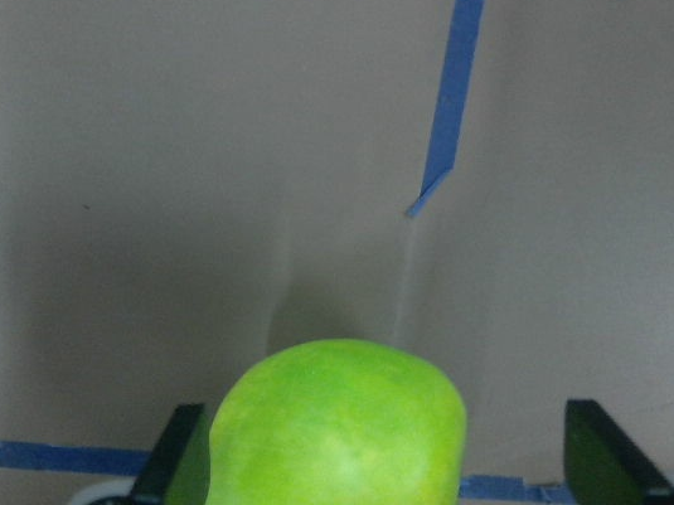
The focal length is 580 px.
**Question:** You're trying to reach the green apple. Move left or right? Use a full sentence.
**Answer:** Relative to my fingers, the green apple is on my left.

